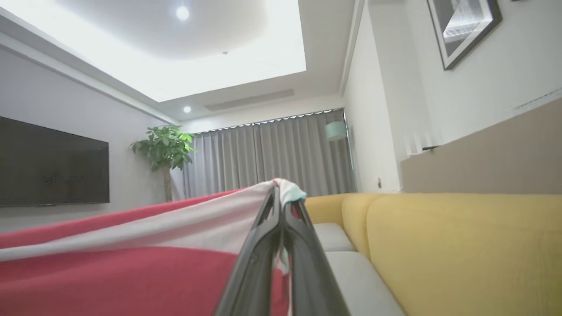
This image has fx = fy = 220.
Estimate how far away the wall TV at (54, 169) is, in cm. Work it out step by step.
Actual size ~ 70.8 cm
Edges: (54, 129), (54, 205)
Size in pixels = 205 - 129 = 76 px
Distance = focal length * actual size / size in pixels = 220 * 70.8 / 76 = 204.9 cm
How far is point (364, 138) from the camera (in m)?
2.42
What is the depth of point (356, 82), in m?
2.46
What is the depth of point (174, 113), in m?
3.74
